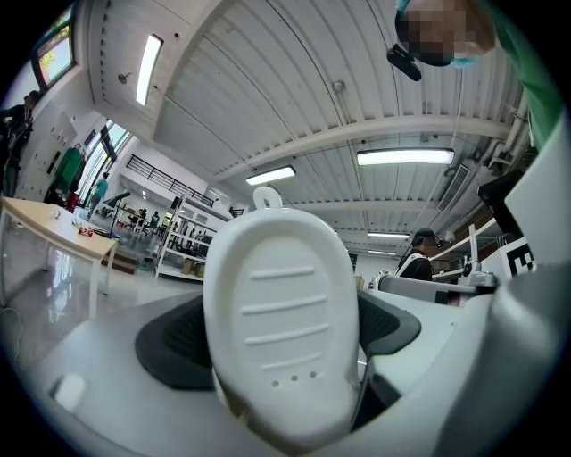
the spot at pixel (226,109) depth from viewpoint	1.5 meters.
camera range to the spot at pixel (275,147)	2.1 meters.
the spot at pixel (357,181) / the spot at pixel (351,127) distance	1.3 meters.
farther from lens, the spot at pixel (276,130) or the spot at pixel (358,158)	The spot at pixel (276,130).
